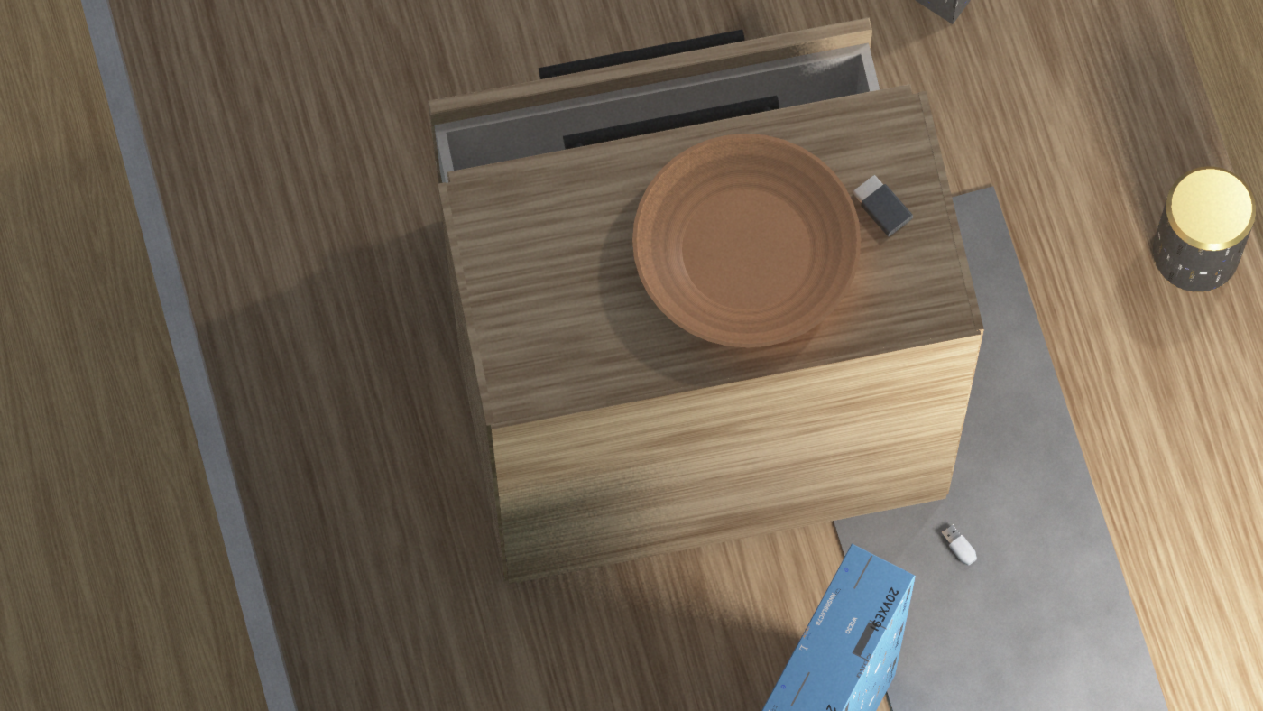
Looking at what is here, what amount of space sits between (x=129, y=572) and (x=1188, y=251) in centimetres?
125.8

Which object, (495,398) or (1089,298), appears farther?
(1089,298)

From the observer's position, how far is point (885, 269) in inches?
127.73

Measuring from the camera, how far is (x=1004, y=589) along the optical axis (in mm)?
3592

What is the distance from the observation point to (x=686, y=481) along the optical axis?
11.238ft

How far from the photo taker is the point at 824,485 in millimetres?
3513

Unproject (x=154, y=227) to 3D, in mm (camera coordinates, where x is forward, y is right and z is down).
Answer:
(3516, -385, -103)

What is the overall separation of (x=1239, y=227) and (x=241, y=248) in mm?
839

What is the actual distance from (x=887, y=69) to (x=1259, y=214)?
84.2cm

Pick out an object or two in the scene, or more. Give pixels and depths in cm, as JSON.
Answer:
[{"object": "can", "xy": [1203, 228], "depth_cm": 358.0}]

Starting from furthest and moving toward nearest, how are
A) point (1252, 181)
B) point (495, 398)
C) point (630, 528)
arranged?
point (1252, 181)
point (630, 528)
point (495, 398)

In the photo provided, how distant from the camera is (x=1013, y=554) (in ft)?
11.818

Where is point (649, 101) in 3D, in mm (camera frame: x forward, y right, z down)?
(3487, 14, -203)

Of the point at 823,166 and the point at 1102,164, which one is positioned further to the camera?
the point at 1102,164

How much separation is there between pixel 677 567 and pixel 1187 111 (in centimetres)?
59.6

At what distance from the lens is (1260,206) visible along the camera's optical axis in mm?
4469

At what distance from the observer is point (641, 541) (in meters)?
3.557

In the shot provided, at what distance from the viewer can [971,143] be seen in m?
3.724
